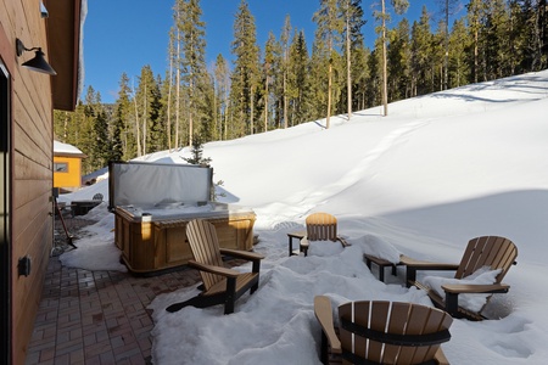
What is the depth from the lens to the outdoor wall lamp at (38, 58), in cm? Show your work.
Edges: (16, 38), (56, 74)
Real span across the view: about 41.6 cm
Span in pixels = sqrt((56 - 16)^2 + (74 - 38)^2) = 54 px
Focal length: about 280 px
Depth = focal length * real span / span in pixels = 280 * 41.6 / 54 = 215.7 cm
